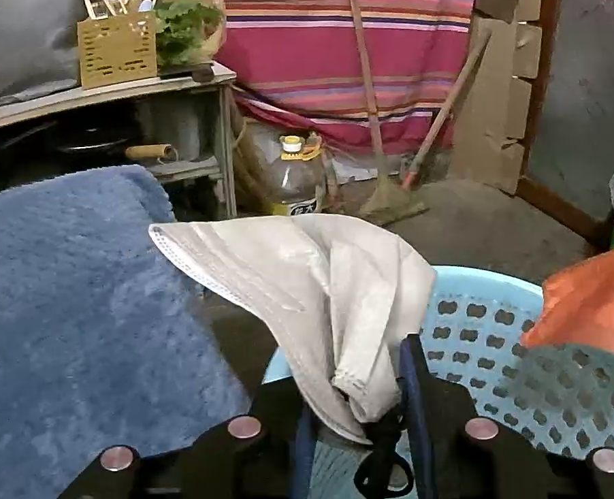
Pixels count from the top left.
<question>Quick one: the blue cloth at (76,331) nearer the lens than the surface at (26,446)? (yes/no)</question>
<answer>no</answer>
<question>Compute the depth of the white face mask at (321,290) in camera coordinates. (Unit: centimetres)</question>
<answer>~12.2 cm</answer>
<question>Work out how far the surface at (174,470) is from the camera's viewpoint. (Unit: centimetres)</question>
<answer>~7.0 cm</answer>
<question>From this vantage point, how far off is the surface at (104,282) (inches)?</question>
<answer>~10.8 in</answer>
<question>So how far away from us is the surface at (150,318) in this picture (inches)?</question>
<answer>~9.9 in</answer>
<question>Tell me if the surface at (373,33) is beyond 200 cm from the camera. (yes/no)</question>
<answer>no</answer>
